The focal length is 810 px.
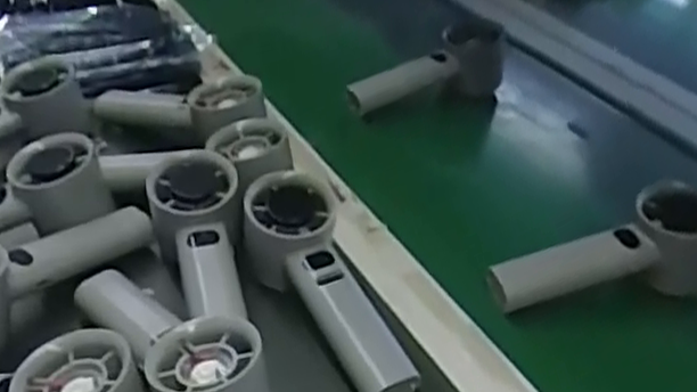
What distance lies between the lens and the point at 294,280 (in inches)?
19.17

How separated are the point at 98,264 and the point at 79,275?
0.048 feet

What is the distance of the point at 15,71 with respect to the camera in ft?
2.183

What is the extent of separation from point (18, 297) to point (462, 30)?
47.5 centimetres

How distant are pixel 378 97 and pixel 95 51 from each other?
0.260m

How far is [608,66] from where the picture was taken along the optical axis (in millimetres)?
857

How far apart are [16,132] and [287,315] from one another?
0.289 meters

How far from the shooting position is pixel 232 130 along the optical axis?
58.0 centimetres

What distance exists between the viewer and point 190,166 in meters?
0.530

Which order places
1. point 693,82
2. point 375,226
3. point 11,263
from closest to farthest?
point 11,263 < point 375,226 < point 693,82

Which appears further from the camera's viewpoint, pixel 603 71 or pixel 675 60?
pixel 675 60

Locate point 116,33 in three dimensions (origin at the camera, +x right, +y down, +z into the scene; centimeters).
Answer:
(-21.0, -14.7, 72.1)

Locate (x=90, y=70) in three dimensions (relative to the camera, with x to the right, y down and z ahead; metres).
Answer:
(-0.226, -0.110, 0.699)

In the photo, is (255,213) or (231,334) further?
(255,213)

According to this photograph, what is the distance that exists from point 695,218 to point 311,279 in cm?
25.3

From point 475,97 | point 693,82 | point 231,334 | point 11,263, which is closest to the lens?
point 231,334

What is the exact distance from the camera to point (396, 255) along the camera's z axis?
559 mm

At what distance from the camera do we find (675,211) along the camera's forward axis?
1.749 feet

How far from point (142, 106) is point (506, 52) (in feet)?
1.135

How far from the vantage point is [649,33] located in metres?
1.350

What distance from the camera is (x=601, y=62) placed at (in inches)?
33.51

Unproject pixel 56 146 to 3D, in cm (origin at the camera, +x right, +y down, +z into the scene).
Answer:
(-20.0, -3.4, 54.8)

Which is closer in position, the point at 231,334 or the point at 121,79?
the point at 231,334
